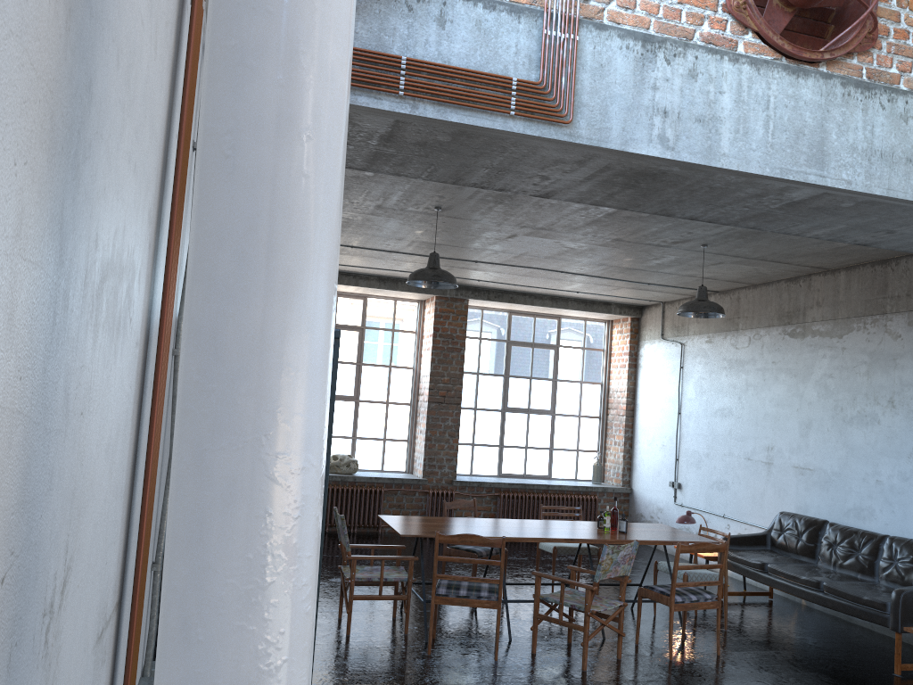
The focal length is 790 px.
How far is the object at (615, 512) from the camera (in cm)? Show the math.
Edges: (615, 495), (613, 533)
Actual span ≈ 36.9 cm
Span in pixels = √((615 − 613)² + (533 − 495)²) = 38 px
Depth = focal length × actual span ÷ span in pixels = 790 × 36.9 ÷ 38 = 767.1 cm
